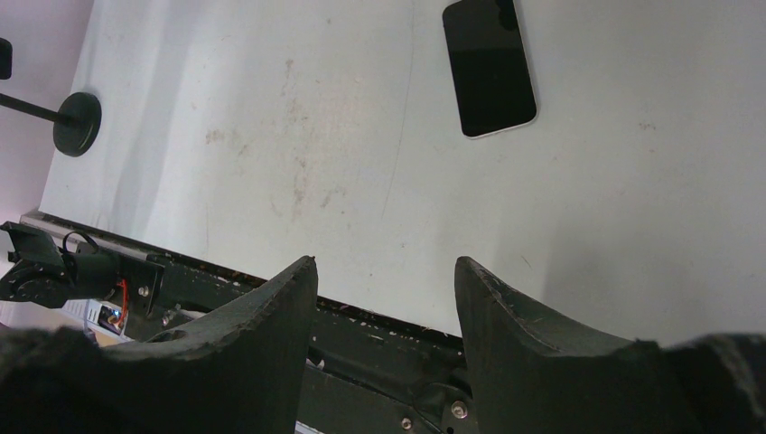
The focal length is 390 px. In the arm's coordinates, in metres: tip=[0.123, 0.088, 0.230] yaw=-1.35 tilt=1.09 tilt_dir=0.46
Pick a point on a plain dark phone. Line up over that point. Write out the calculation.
Plain dark phone: at (488, 59)
Going straight down, the gripper lands at: (492, 272)
Gap right in the image ≈ 0.007 m
Gap up in the image ≈ 0.202 m
Image right, in the arm's axes = (cos(yaw), sin(yaw)) = (cos(-1.35), sin(-1.35)) = (0.219, -0.976)
Image up, in the arm's axes = (-sin(yaw), cos(yaw)) = (0.976, 0.219)
Move = gap right × image right + gap up × image up = 0.007 × (0.219, -0.976) + 0.202 × (0.976, 0.219) = (0.199, 0.037) m
New position = tip + move = (0.123, 0.088) + (0.199, 0.037) = (0.322, 0.125) m
Length of the move = √(0.199² + 0.037²) = 0.202 m
Lined up before moving (within 0.02 m)? 0.202 ≥ 0.02, so no
